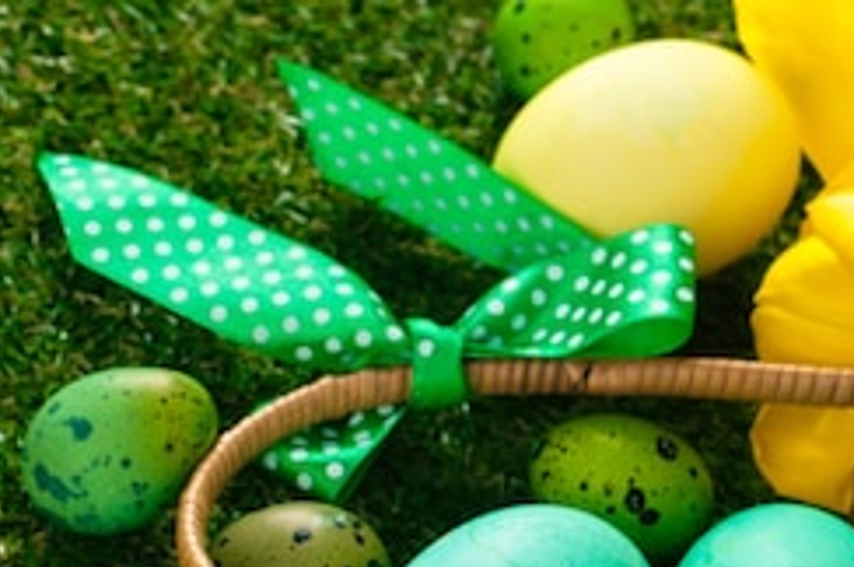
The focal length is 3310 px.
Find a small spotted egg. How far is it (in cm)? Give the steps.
Pixel: (117, 449)
Endpoints: (29, 498), (208, 393)
Apparent size = sqrt((208 - 29)^2 + (498 - 393)^2) = 208 px
Physical size: about 3.6 cm
Distance = focal length * physical size / apparent size = 3310 * 3.6 / 208 = 57.3 cm
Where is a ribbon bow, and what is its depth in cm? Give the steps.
Pixel: (341, 306)
Endpoints: (68, 236), (691, 306)
Apparent size = sqrt((691 - 68)^2 + (306 - 236)^2) = 627 px
Physical size: about 11.2 cm
Distance = focal length * physical size / apparent size = 3310 * 11.2 / 627 = 59.1 cm
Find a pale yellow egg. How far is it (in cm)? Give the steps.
Pixel: (659, 145)
Endpoints: (509, 127), (799, 162)
Apparent size = sqrt((799 - 509)^2 + (162 - 127)^2) = 292 px
Physical size: about 5.2 cm
Distance = focal length * physical size / apparent size = 3310 * 5.2 / 292 = 58.9 cm
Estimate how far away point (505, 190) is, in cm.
59.1
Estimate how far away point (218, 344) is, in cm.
61.1
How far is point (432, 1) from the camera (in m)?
0.647
